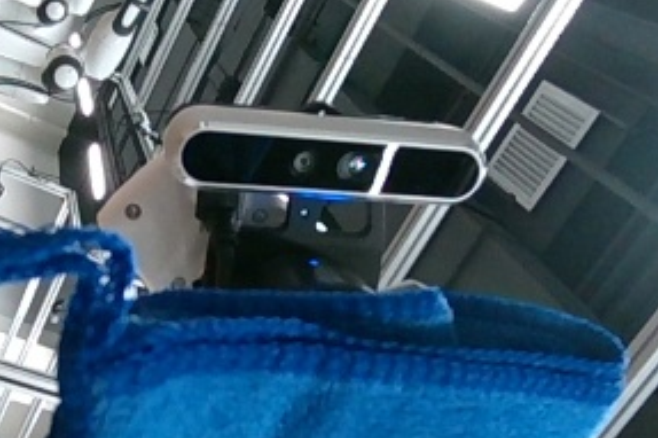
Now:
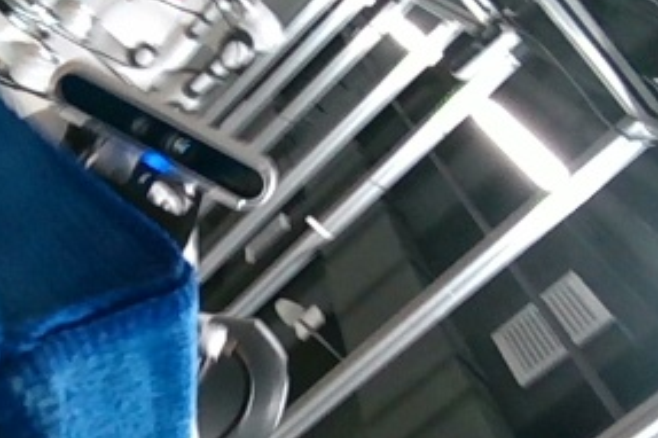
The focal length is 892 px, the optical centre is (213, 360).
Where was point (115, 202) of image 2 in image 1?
moved
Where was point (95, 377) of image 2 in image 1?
moved
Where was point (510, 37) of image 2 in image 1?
out of view
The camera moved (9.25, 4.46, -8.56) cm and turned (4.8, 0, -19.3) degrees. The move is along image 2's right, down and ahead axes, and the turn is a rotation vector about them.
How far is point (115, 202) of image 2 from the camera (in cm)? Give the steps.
Match in image 1: it moved, so can't triangulate
Estimated depth ~ 14.5 cm
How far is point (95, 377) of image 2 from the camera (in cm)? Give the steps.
Match in image 1: it moved, so can't triangulate
Estimated depth ~ 13.0 cm
